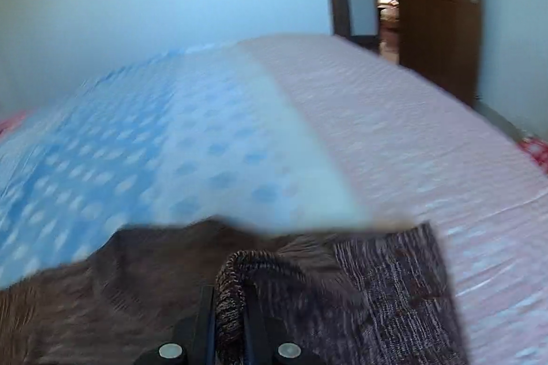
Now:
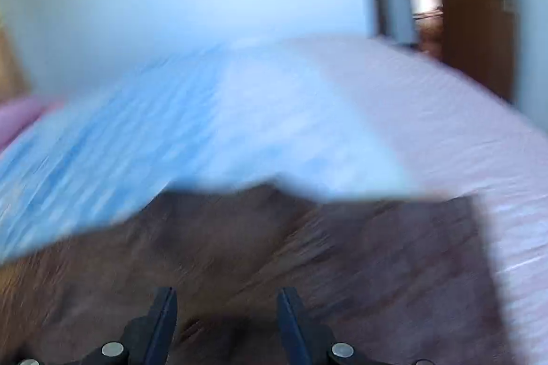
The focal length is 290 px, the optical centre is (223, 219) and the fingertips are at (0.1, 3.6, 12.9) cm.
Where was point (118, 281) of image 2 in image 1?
[83, 321]
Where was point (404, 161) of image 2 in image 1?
[353, 184]
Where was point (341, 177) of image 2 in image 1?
[288, 208]
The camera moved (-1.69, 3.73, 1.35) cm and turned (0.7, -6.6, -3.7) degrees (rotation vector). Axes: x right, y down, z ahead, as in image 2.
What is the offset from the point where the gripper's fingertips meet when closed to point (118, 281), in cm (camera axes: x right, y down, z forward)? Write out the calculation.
Match in image 1: (83, 321)
Lens distortion: too large to triangulate
Depth by eye ≈ 22.4 cm
Right of the camera ≈ -8.7 cm
Down from the camera ≈ 5.1 cm
From the fingertips = (right, down, depth) − fingertips = (-8.7, 5.1, 22.4) − (0.1, 3.6, 12.9) = (-8.8, 1.5, 9.5) cm
Would the fingertips close on that exact spot? no
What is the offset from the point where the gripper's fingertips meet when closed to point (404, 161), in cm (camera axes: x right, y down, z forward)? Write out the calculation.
Match in image 1: (353, 184)
Lens distortion: too large to triangulate
Depth by eye ≈ 26.2 cm
Right of the camera ≈ 19.3 cm
Down from the camera ≈ -6.2 cm
From the fingertips = (right, down, depth) − fingertips = (19.3, -6.2, 26.2) − (0.1, 3.6, 12.9) = (19.2, -9.8, 13.3) cm
Would the fingertips close on that exact spot? no
